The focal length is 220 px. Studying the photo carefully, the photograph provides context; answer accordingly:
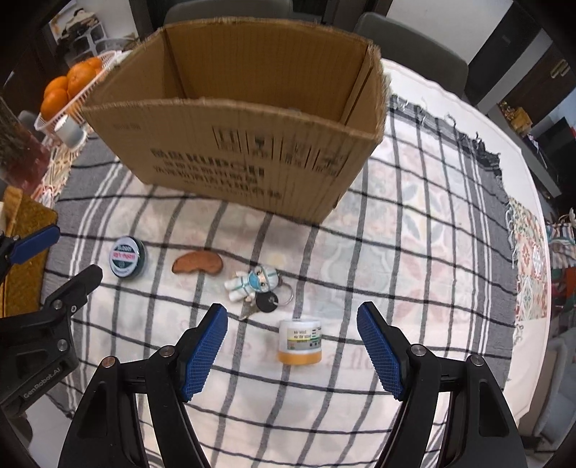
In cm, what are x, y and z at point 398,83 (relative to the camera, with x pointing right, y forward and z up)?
(23.2, 34.1, 35.8)

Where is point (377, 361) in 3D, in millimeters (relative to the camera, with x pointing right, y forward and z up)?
(38, 84, -50)

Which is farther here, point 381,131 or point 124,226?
point 124,226

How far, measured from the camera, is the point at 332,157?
0.390ft

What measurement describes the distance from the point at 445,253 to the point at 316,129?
0.862 feet

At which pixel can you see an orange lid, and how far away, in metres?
(300, 358), 0.173 metres

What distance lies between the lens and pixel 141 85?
0.147 metres

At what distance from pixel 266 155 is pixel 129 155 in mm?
146

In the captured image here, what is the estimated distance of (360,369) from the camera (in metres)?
0.210

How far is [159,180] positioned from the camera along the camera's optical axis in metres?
0.212

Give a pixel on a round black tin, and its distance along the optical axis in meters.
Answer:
(127, 257), 0.193 meters

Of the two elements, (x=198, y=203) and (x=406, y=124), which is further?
(x=406, y=124)

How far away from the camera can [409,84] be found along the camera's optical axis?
34.9cm

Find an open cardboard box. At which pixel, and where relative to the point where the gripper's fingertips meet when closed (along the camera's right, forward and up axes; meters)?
(251,151), offset (-0.026, 0.001, 0.098)

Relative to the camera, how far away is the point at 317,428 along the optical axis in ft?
0.620

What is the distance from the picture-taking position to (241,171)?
0.160 metres

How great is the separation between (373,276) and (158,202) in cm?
26.8

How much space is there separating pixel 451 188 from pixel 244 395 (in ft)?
1.347

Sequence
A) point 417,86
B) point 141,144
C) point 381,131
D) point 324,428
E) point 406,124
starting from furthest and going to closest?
point 417,86
point 406,124
point 324,428
point 141,144
point 381,131

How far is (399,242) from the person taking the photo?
248 mm
